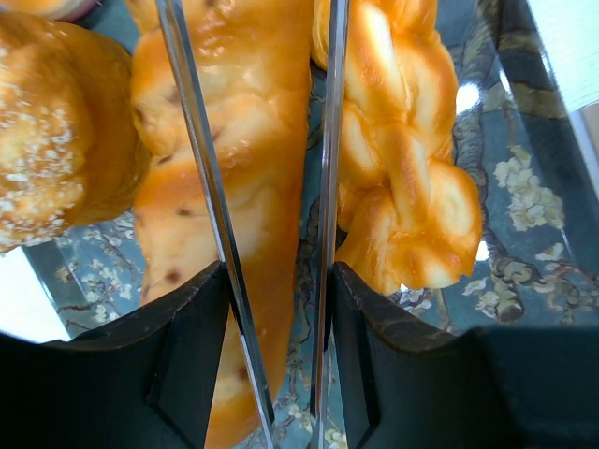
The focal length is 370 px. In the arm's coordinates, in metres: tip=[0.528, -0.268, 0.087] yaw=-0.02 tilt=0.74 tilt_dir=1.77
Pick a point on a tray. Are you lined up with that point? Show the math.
Tray: pixel (535, 276)
Spot straight below the gripper: (290, 256)
Gap right in the picture ≈ 0.121 m
Gap up in the picture ≈ -0.014 m
Picture right, in the arm's axes = (cos(yaw), sin(yaw)) = (cos(-0.02), sin(-0.02)) = (1.000, -0.020)
Picture up, in the arm's axes = (-sin(yaw), cos(yaw)) = (0.020, 1.000)
Move = gap right × picture right + gap up × picture up = 0.121 × (1.000, -0.020) + (-0.014) × (0.020, 1.000) = (0.121, -0.016) m
Goal = tip + move = (0.528, -0.268) + (0.121, -0.016) = (0.649, -0.284) m
Length of the move = √(0.121² + (-0.016)²) = 0.122 m
Lined up (within 0.02 m)? 0.122 ≥ 0.02, so no
